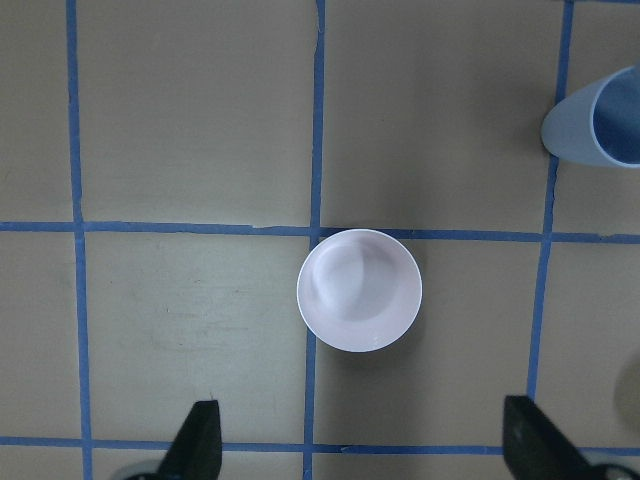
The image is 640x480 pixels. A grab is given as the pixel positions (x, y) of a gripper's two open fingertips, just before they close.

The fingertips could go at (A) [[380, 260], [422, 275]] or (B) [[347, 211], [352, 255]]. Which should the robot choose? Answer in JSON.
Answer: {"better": "B", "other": "slips"}

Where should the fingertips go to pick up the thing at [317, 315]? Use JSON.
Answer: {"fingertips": [[366, 353], [370, 309]]}

